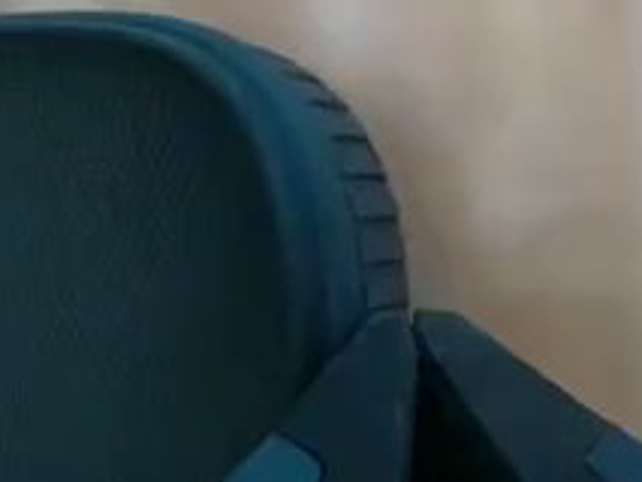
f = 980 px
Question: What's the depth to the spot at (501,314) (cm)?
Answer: Approximately 13.4 cm

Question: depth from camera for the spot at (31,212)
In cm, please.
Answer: Approximately 13.6 cm

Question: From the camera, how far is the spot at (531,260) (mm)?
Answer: Approximately 133 mm

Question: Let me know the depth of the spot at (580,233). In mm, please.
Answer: Approximately 130 mm

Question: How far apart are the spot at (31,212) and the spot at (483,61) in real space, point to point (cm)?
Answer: Approximately 6.6 cm

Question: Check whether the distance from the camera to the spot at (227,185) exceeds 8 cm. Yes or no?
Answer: Yes

